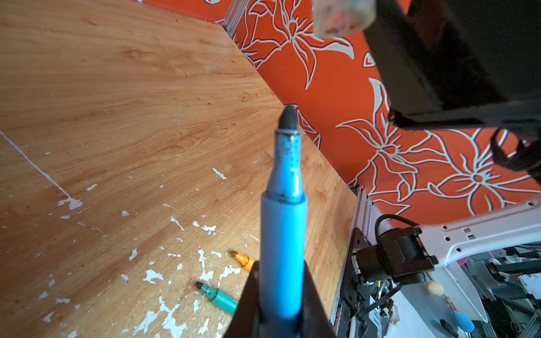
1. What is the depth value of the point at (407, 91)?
Around 7.7 centimeters.
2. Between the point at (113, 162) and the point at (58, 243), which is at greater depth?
That would be the point at (113, 162).
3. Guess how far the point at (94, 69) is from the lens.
That's 28.2 centimeters.
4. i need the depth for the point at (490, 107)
That's 6.3 centimeters.
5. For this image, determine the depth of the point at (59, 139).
It's about 21.5 centimeters away.
